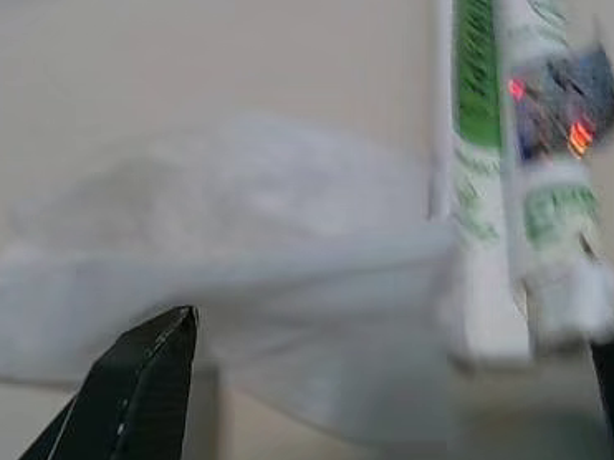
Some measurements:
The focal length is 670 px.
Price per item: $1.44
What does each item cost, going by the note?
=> Each item costs $1.44.
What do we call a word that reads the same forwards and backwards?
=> A word that reads the same in both directions is called a palindrome.
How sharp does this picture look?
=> Quite blurry and soft
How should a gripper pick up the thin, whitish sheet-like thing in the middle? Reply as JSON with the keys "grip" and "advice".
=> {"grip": "gentle pinch", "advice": "Take hold of a raised fold and lift slowly, since it looks thin and floppy."}
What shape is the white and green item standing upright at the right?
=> It is long, narrow and straight-edged, like a slim box.
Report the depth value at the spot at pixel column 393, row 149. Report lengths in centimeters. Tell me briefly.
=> Looking through the camera, the spot at pixel column 393, row 149 is about 13.3 cm away.
